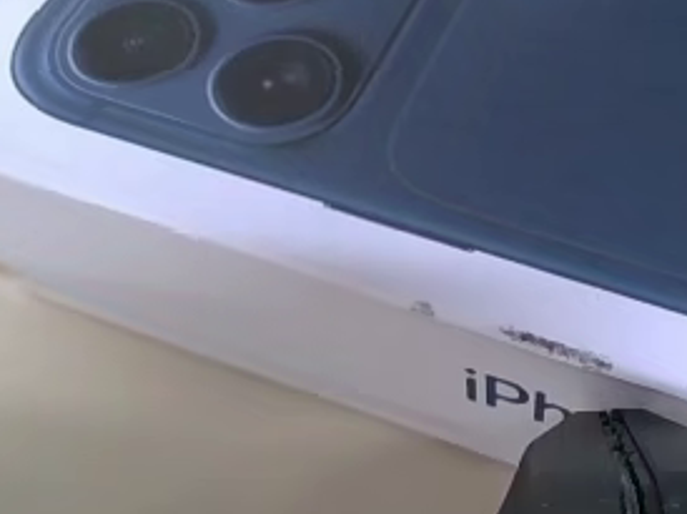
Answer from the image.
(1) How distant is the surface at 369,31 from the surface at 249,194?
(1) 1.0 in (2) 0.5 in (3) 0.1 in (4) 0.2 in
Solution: (1) 1.0 in
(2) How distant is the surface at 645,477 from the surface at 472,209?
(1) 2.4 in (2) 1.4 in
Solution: (2) 1.4 in
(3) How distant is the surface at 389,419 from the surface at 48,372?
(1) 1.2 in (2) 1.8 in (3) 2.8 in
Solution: (2) 1.8 in
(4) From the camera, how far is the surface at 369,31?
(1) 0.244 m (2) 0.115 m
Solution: (2) 0.115 m
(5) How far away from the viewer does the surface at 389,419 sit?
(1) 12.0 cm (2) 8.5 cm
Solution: (1) 12.0 cm
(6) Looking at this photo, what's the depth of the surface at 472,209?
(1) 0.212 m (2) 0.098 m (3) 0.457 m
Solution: (2) 0.098 m
